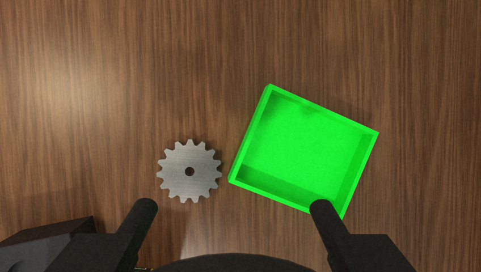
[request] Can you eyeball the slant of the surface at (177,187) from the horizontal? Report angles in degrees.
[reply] 0
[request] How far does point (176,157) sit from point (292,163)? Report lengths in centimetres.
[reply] 8.0
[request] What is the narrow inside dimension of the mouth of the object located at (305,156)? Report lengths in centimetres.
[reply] 6.3
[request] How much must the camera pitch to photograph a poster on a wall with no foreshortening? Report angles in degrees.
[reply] 83
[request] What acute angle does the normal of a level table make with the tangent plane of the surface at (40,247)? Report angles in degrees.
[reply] 90
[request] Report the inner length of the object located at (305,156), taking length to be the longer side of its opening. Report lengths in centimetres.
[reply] 7.7
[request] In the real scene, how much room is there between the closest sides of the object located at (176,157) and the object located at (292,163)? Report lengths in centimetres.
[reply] 0.5
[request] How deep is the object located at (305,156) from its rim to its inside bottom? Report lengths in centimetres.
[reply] 1.2
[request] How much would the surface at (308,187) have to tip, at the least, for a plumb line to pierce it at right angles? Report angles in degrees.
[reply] 0
